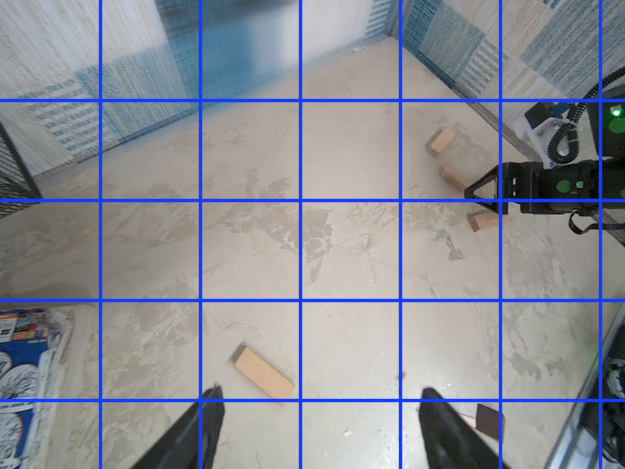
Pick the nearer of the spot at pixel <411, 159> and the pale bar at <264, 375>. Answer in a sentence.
The pale bar at <264, 375> is closer.
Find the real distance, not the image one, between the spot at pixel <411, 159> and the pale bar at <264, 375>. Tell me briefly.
About 43.1 cm apart.
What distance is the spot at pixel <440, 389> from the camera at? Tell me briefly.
Depth: 35.8 cm.
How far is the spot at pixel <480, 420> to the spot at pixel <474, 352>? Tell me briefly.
Approximately 7.8 cm.
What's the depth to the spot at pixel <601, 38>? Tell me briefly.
Maybe 42.0 cm.
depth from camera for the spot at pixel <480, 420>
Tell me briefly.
Depth: 34.6 cm.
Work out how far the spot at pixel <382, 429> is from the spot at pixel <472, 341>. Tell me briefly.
18.0 cm or so.
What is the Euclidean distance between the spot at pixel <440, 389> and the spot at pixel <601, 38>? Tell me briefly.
Estimated: 60.4 cm.
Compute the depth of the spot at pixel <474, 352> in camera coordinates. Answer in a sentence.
I'd estimate 38.3 cm.
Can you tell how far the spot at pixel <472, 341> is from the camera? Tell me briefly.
38.9 cm.
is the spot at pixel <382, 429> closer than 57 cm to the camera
Yes
